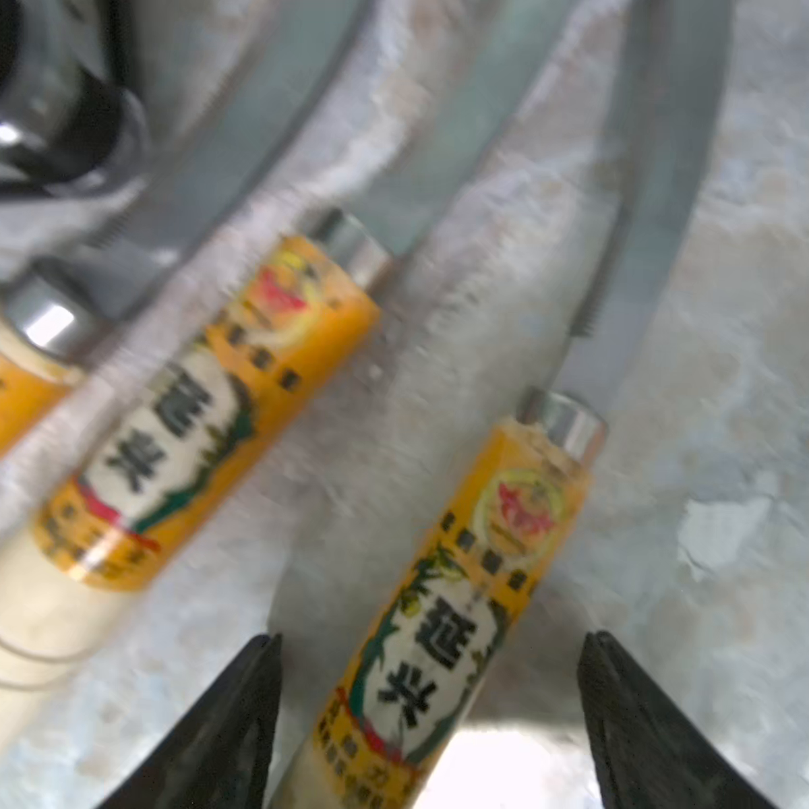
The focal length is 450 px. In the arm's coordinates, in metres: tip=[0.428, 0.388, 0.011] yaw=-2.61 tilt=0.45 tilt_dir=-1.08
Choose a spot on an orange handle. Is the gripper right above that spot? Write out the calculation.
Orange handle: at (368, 754)
Spot straight below the gripper: (426, 658)
Error right in the picture ≈ -0.011 m
Error up in the picture ≈ -0.004 m
Picture right, in the arm's axes = (cos(yaw), sin(yaw)) = (cos(-2.61), sin(-2.61)) = (-0.862, -0.507)
Picture up, in the arm's axes = (-sin(yaw), cos(yaw)) = (0.507, -0.862)
Move = error right × picture right + error up × picture up = -0.011 × (-0.862, -0.507) + (-0.004) × (0.507, -0.862) = (0.007, 0.009) m
Target = tip + move = (0.428, 0.388) + (0.007, 0.009) = (0.435, 0.397) m
Length of the move = √(0.007² + 0.009²) = 0.011 m
Lined up (within 0.02 m)? 0.011 < 0.02, so yes
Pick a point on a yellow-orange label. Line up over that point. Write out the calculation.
Yellow-orange label: at (233, 389)
Spot straight below the gripper: (426, 658)
Error right in the picture ≈ -0.033 m
Error up in the picture ≈ 0.052 m
Picture right, in the arm's axes = (cos(yaw), sin(yaw)) = (cos(-2.61), sin(-2.61)) = (-0.862, -0.507)
Picture up, in the arm's axes = (-sin(yaw), cos(yaw)) = (0.507, -0.862)
Move = error right × picture right + error up × picture up = -0.033 × (-0.862, -0.507) + 0.052 × (0.507, -0.862) = (0.055, -0.028) m
Target = tip + move = (0.428, 0.388) + (0.055, -0.028) = (0.483, 0.360) m
Length of the move = √(0.055² + (-0.028)²) = 0.062 m
Lined up already (within 0.02 m)? 0.062 ≥ 0.02, so no
